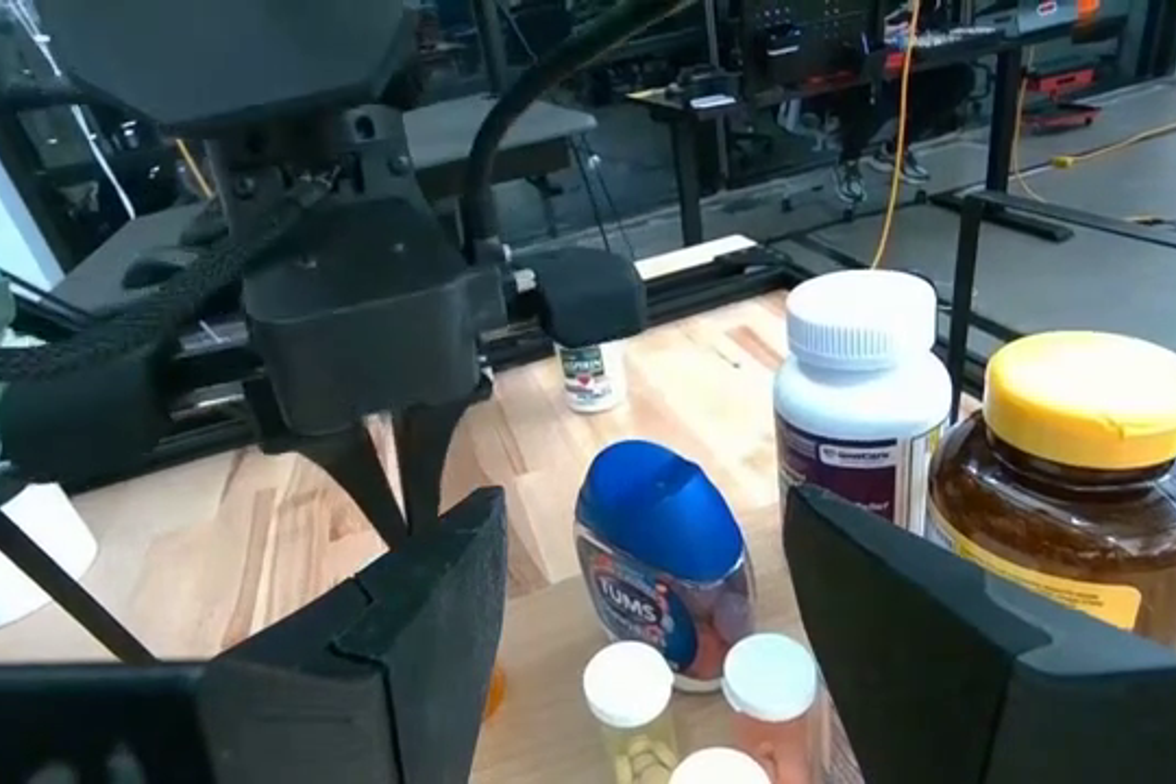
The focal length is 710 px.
Making a two-panel strip of the yellow cap at pixel (1092, 395) and the blue-capped bottle at pixel (660, 545) arranged as they are in the photo, which panel goes on the left, the blue-capped bottle at pixel (660, 545) or the yellow cap at pixel (1092, 395)?
Answer:
the blue-capped bottle
If a vertical crop line were drawn between the blue-capped bottle at pixel (660, 545) and the white bottle at pixel (861, 380), which side, right or left, should you keep to retain the blue-capped bottle at pixel (660, 545)?
Answer:
left
If the photo were rotated 90 degrees clockwise, would the white bottle at pixel (861, 380) appear above or below the yellow cap at pixel (1092, 395)?
Answer:
above
Poking the white cap at pixel (861, 323) so it moves toward the image's vertical centre line: right or left side?
Answer:
right
